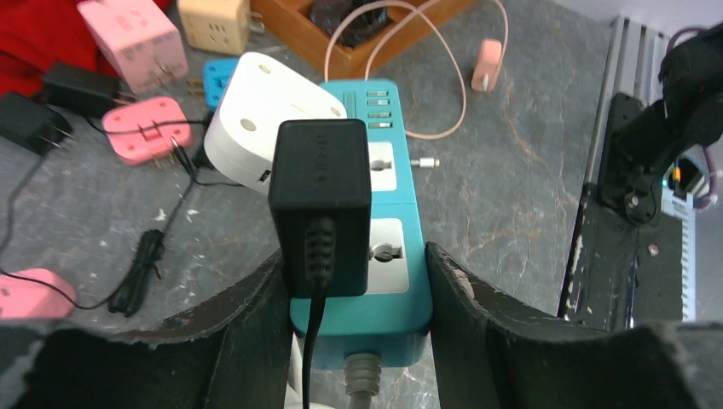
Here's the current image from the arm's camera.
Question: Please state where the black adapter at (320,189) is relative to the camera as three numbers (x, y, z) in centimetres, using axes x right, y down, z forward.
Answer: [-1.2, -0.4, 9.1]

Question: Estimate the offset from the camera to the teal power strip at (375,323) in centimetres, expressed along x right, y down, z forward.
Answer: [0.3, 3.8, 11.9]

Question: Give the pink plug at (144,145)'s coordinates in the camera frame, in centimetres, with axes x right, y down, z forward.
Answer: [-19.6, -5.3, 32.2]

